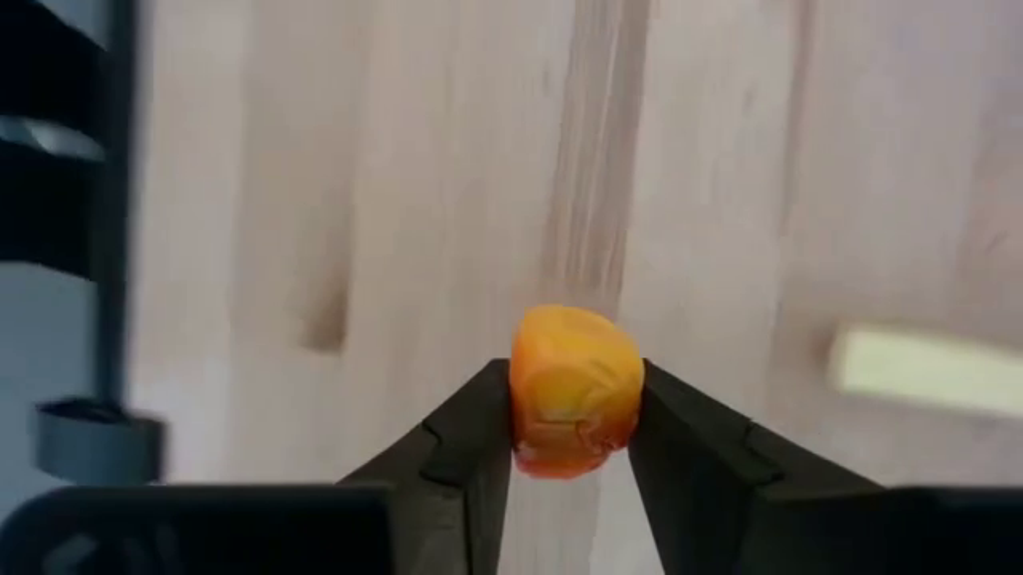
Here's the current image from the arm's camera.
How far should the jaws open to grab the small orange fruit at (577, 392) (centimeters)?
2.3

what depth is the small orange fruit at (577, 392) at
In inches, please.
3.5

